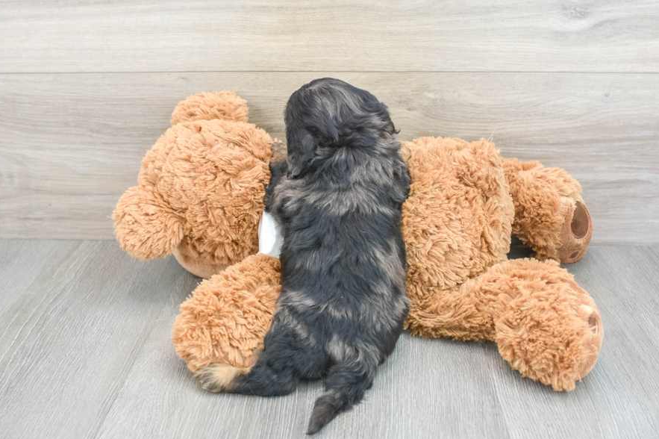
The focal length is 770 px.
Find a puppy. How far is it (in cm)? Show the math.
Position in the image: (330, 251)
Edges: (310, 434), (354, 87)
Size in pixels = sqrt((354 - 310)^2 + (434 - 87)^2) = 350 px
Real size ≈ 26.9 cm
Depth = focal length * real size / size in pixels = 770 * 26.9 / 350 = 59.2 cm
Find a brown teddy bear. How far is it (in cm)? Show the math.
Position in the image: (434, 230)
Edges: (121, 200), (587, 293)
Size in pixels = sqrt((587 - 121)^2 + (293 - 200)^2) = 475 px
Real size ≈ 39.6 cm
Depth = focal length * real size / size in pixels = 770 * 39.6 / 475 = 64.2 cm
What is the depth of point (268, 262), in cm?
64.0
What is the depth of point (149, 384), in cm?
59.5
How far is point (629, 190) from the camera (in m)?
0.754
